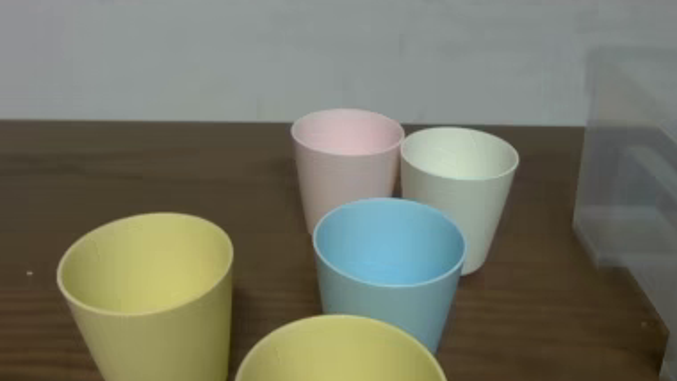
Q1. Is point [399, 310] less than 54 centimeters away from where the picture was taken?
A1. Yes

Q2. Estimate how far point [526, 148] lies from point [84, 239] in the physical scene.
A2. 42.8 centimeters

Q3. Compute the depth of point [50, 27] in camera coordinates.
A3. 56.2 centimeters

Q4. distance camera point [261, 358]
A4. 22.1 centimeters

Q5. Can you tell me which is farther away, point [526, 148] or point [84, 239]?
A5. Point [526, 148]

